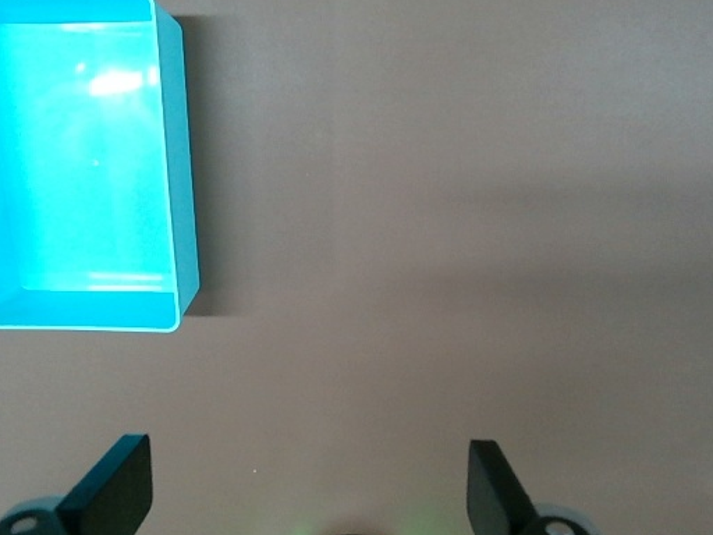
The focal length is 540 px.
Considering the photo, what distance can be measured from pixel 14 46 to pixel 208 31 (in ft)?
0.701

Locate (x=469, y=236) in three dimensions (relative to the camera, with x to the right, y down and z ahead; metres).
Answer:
(0.128, -0.036, 0.615)

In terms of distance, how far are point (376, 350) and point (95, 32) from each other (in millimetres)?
471

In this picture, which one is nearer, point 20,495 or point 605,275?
point 605,275

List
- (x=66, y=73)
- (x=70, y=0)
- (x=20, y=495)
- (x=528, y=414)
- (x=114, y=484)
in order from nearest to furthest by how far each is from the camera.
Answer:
(x=114, y=484) → (x=70, y=0) → (x=66, y=73) → (x=528, y=414) → (x=20, y=495)

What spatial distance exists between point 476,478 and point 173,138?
0.491m

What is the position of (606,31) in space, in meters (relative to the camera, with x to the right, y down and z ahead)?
(0.257, -0.243, 0.557)

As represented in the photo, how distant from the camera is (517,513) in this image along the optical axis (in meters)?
0.116

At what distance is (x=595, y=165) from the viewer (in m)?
0.592

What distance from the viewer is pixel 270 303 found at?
25.14 inches

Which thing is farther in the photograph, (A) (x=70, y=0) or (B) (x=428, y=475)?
(B) (x=428, y=475)

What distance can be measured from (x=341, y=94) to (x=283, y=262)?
0.199 metres

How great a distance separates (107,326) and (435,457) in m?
0.424

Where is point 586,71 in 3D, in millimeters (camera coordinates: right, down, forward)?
(241, -205, 567)

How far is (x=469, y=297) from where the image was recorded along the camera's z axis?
633 mm

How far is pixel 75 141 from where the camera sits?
0.595m

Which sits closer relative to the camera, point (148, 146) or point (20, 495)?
point (148, 146)

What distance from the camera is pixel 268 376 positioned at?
0.664 metres

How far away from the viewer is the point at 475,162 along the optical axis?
593 mm

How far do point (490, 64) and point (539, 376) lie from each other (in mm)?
366

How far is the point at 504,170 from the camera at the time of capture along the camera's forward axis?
1.951ft

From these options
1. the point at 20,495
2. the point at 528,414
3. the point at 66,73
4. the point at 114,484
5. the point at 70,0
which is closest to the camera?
the point at 114,484

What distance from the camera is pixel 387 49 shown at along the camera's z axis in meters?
0.564
